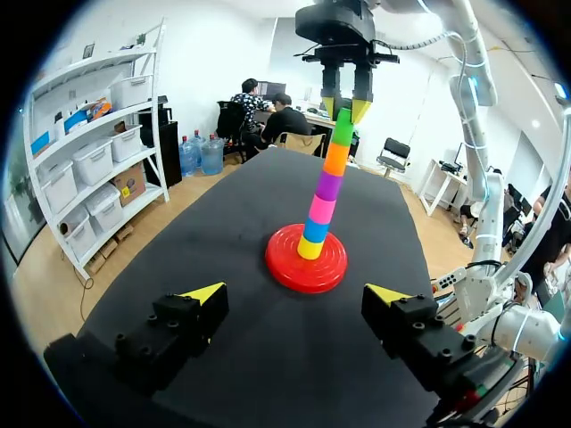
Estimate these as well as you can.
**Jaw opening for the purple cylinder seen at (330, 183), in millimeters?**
33 millimeters

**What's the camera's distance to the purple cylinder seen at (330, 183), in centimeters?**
27.6 centimeters

